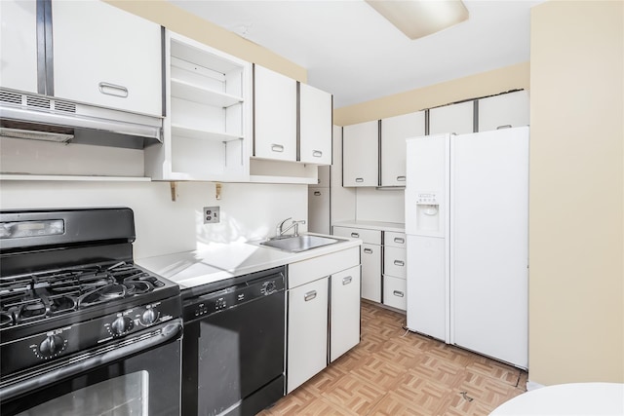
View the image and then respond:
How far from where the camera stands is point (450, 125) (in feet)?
9.74

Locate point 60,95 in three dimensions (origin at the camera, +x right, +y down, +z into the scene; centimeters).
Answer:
(-101, -45, 120)

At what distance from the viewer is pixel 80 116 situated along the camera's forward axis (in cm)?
124

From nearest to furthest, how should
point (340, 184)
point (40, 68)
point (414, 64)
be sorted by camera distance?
point (40, 68) < point (414, 64) < point (340, 184)

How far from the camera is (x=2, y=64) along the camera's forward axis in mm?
1072

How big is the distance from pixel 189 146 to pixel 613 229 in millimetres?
2552

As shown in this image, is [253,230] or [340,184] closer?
[253,230]

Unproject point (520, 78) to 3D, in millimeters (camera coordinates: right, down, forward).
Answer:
(1956, -1219, 2795)

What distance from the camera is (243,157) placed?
192cm

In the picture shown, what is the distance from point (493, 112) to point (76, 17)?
3.05m

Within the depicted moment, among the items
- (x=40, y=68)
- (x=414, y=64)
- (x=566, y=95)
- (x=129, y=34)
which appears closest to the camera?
(x=40, y=68)

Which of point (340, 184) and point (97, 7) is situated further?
point (340, 184)

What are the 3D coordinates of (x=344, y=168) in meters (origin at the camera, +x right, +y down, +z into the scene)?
(0.41, -0.50, 3.76)

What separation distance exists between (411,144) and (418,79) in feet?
3.44

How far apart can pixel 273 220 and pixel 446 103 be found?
7.58 feet

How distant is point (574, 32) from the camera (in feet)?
5.78

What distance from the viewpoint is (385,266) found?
322 cm

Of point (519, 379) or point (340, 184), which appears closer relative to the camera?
point (519, 379)

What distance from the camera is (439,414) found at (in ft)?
5.69

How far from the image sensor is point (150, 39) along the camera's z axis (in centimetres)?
145

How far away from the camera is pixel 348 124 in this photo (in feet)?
13.9

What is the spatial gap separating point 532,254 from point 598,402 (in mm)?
1231

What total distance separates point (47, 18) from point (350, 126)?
9.73 ft
